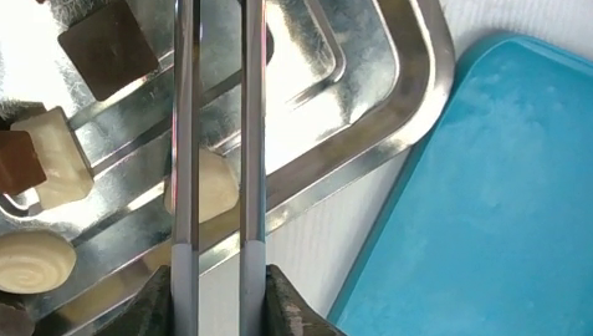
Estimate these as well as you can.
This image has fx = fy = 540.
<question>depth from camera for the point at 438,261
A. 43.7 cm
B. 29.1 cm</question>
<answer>B</answer>
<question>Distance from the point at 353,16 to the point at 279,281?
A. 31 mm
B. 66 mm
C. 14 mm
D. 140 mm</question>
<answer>D</answer>
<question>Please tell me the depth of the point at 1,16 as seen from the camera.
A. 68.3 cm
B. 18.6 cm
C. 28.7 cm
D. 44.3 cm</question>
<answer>B</answer>
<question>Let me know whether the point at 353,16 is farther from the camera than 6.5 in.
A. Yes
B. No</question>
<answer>A</answer>
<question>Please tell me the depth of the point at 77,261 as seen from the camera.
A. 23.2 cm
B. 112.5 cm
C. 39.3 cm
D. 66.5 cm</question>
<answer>A</answer>
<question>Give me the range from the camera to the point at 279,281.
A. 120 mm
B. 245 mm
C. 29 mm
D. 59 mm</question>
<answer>A</answer>
